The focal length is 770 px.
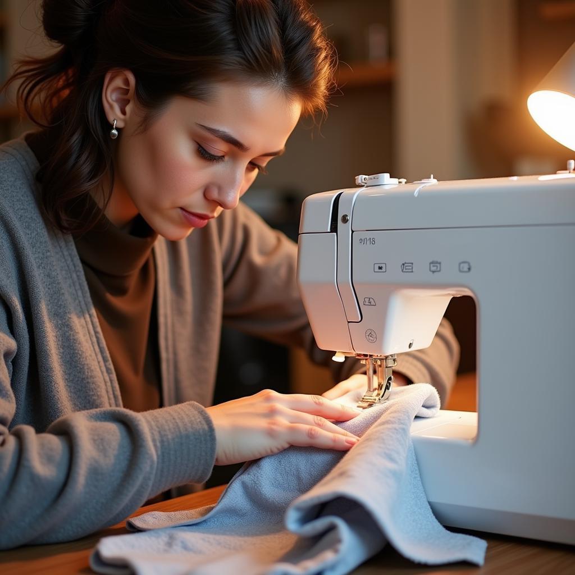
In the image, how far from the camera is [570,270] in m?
0.88

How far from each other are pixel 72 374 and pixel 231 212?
614 millimetres

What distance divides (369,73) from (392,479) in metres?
2.73

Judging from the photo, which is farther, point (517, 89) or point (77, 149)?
point (517, 89)

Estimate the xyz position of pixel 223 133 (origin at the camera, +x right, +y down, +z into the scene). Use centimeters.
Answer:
(-10, -23, 117)

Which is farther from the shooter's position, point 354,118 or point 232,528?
point 354,118

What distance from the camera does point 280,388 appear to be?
3152 mm

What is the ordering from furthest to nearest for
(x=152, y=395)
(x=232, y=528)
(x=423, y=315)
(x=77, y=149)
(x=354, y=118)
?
(x=354, y=118) > (x=152, y=395) > (x=77, y=149) > (x=423, y=315) > (x=232, y=528)

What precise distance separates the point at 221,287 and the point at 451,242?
0.82m

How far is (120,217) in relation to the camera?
4.71 ft

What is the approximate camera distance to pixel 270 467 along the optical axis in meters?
0.97

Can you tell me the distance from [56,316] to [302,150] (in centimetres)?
262

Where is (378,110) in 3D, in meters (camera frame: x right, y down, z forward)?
(0.42, -0.81, 3.57)

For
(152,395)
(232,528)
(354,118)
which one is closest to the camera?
(232,528)

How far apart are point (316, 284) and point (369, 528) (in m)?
0.36

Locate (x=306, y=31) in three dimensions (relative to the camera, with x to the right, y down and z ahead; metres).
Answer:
(0.03, -0.41, 1.24)

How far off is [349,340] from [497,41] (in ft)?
8.47

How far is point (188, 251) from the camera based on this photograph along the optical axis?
5.47 feet

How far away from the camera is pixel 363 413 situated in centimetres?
101

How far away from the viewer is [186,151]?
120cm

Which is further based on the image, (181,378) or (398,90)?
(398,90)

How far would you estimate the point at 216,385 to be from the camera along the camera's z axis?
2863mm

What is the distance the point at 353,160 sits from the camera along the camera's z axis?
361 centimetres
